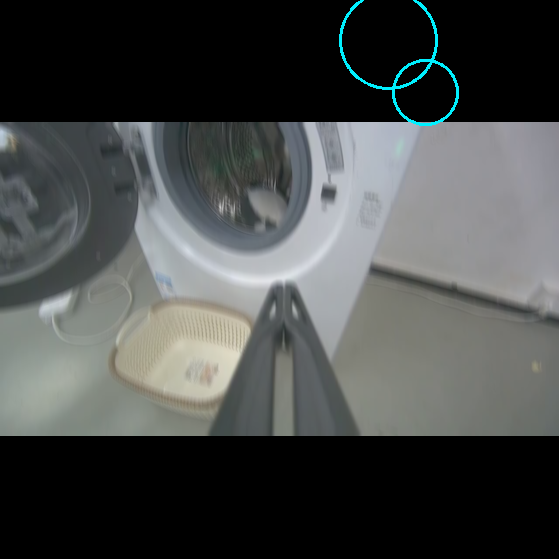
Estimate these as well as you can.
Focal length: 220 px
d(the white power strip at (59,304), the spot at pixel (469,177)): 1428 mm
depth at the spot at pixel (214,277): 559 mm
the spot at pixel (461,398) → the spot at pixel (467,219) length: 563 mm
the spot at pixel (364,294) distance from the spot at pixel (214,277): 598 mm
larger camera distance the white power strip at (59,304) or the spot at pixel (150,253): the white power strip at (59,304)
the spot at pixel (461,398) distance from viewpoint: 556 mm
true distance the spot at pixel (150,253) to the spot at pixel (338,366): 643 mm
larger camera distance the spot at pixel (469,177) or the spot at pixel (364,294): the spot at pixel (364,294)
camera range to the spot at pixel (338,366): 620 mm
